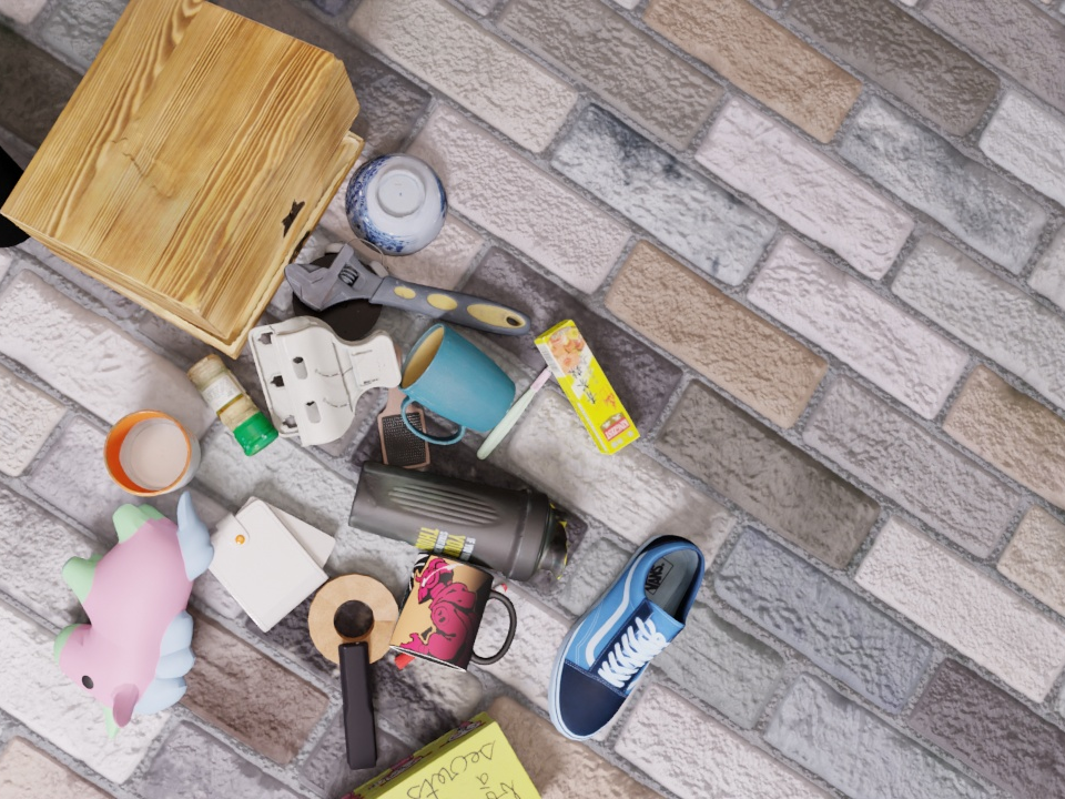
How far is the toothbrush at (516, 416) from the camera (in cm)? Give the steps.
Edges: (549, 370), (478, 458)
Physical size across the view: about 12.2 cm
Size in the image = sqrt((549 - 478)^2 + (458 - 370)^2) = 113 px
Focal length: about 1020 px
Depth = focal length * physical size / size in the image = 1020 * 12.2 / 113 = 110.1 cm
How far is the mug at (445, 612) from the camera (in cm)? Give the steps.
Edges: (394, 627), (516, 627)
Physical size across the view: about 12.4 cm
Size in the image = 516 - 394 = 122 px
Depth = focal length * physical size / size in the image = 1020 * 12.4 / 122 = 103.7 cm
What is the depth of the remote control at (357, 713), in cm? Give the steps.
Edges: (352, 642), (363, 769)
Physical size across the view: about 13.0 cm
Size in the image = sqrt((363 - 352)^2 + (769 - 642)^2) = 127 px
Depth = focal length * physical size / size in the image = 1020 * 13.0 / 127 = 104.4 cm
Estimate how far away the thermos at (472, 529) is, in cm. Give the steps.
Edges: (352, 502), (568, 545)
Physical size across the view: about 22.6 cm
Size in the image = sqrt((568 - 352)^2 + (545 - 502)^2) = 220 px
Depth = focal length * physical size / size in the image = 1020 * 22.6 / 220 = 104.8 cm
